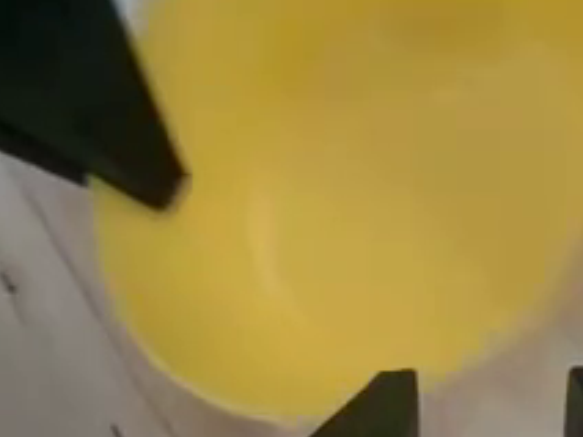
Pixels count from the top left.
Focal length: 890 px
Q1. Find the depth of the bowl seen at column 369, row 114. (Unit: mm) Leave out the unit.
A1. 218

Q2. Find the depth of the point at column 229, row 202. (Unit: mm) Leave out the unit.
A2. 221

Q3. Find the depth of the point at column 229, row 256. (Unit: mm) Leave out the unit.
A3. 219

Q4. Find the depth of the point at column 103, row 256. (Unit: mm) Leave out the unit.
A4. 201

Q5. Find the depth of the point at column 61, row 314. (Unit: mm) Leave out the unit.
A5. 324

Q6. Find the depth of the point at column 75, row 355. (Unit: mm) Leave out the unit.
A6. 318

